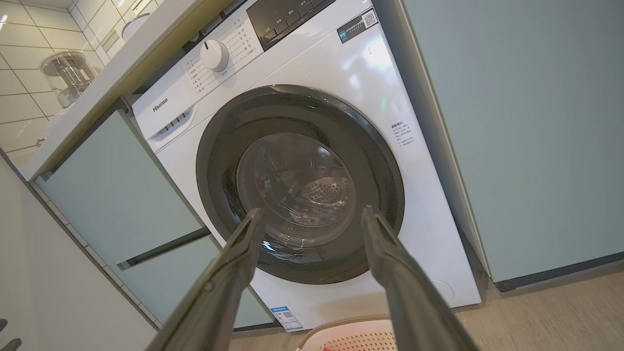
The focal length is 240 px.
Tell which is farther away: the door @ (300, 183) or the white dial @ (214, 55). The door
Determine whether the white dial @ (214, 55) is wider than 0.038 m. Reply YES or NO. YES
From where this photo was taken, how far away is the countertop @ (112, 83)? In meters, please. 0.516 m
